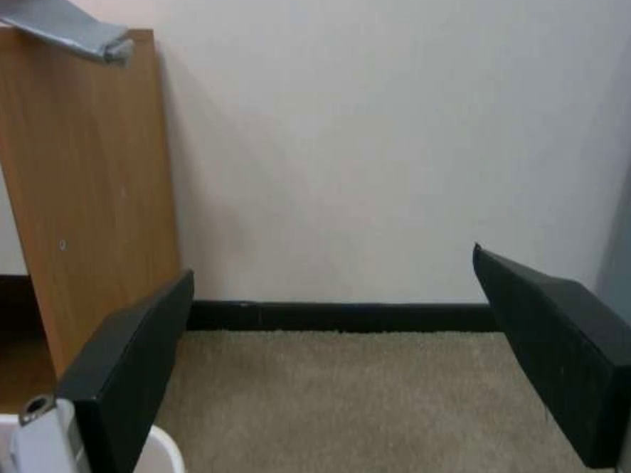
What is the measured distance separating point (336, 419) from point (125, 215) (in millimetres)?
411

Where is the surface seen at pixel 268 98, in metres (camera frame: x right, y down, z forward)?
(-0.080, -0.178, 0.589)

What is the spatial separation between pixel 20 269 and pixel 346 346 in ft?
1.791

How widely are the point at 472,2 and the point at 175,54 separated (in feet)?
1.591

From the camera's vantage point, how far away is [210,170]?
2.063ft

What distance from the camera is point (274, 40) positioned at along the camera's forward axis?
1.840ft

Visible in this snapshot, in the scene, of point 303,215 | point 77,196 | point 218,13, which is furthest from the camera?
point 303,215

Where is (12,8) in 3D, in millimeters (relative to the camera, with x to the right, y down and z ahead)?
(-264, -149, 293)

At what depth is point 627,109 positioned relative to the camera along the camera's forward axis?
603mm

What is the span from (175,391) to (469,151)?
62.1 cm

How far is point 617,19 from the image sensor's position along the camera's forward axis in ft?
1.831

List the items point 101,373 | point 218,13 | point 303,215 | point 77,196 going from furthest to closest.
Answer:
1. point 303,215
2. point 218,13
3. point 77,196
4. point 101,373

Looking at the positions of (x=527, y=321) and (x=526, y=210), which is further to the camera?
(x=526, y=210)

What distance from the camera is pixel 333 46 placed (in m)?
0.565

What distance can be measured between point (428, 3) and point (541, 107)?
24.5 cm

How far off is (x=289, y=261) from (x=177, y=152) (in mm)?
259

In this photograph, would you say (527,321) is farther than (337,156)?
No

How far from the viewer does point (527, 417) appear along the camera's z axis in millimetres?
615

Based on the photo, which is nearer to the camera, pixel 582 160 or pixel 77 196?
pixel 77 196

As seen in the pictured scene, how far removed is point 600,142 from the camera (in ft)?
2.040

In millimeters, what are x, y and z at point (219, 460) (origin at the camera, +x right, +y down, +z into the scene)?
(-147, 257, 524)

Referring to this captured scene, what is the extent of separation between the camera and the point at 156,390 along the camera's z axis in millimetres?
100

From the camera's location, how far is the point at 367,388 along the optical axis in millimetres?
643
